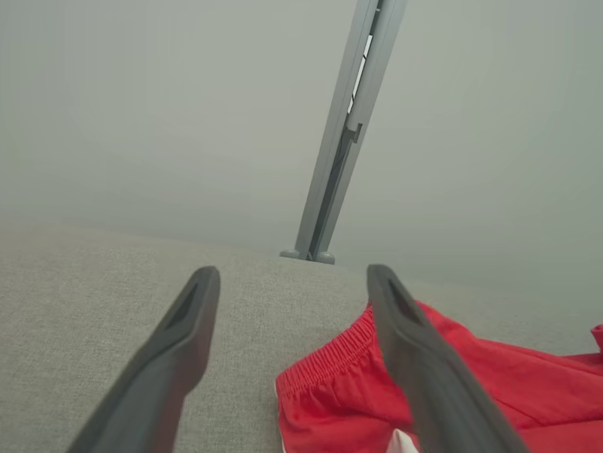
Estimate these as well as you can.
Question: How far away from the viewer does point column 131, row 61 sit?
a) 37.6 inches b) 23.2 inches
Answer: b)

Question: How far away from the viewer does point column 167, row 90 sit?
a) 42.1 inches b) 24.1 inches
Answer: b)

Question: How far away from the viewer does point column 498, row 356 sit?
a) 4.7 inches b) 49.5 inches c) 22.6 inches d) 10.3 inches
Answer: d)

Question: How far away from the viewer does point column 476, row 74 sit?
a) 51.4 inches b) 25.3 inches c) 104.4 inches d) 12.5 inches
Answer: b)

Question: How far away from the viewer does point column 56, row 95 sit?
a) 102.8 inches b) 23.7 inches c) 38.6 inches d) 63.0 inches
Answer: b)

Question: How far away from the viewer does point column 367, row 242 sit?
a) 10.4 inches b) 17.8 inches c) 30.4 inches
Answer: c)

